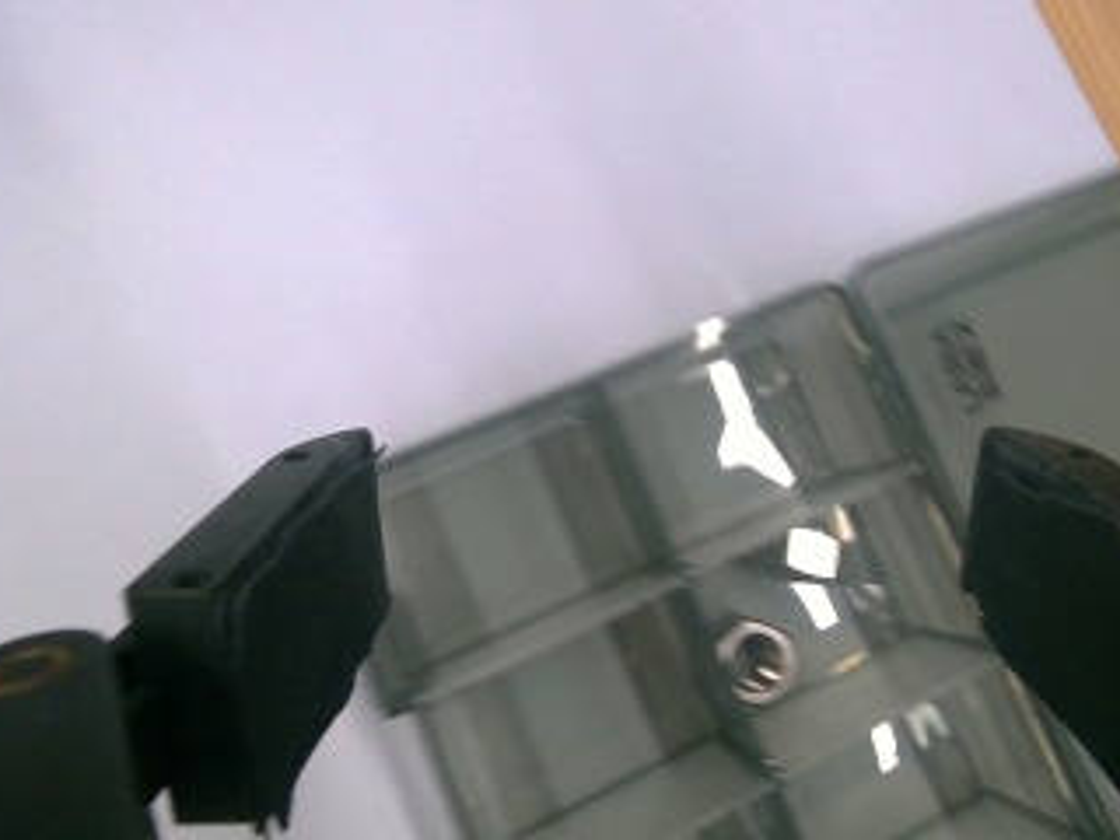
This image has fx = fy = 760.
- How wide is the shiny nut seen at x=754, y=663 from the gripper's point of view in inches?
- Roughly 0.7 inches.
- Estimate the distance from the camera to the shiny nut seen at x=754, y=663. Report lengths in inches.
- It's roughly 8.1 inches from the lens.
